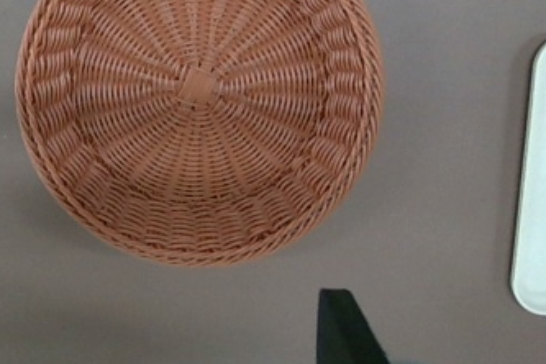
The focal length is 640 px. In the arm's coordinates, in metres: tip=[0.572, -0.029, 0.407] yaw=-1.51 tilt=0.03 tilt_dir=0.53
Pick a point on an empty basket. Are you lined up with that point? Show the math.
Empty basket: at (199, 82)
Going straight down, the gripper lands at: (172, 90)
Offset right in the image ≈ 0.023 m
Offset up in the image ≈ 0.007 m
Image right, in the arm's axes = (cos(yaw), sin(yaw)) = (cos(-1.51), sin(-1.51)) = (0.061, -0.998)
Image up, in the arm's axes = (-sin(yaw), cos(yaw)) = (0.998, 0.061)
Move = offset right × image right + offset up × image up = 0.023 × (0.061, -0.998) + 0.007 × (0.998, 0.061) = (0.008, -0.023) m
New position = tip + move = (0.572, -0.029) + (0.008, -0.023) = (0.580, -0.052) m
Length of the move = √(0.008² + (-0.023)²) = 0.024 m
Lined up (within 0.02 m)? 0.024 ≥ 0.02, so no
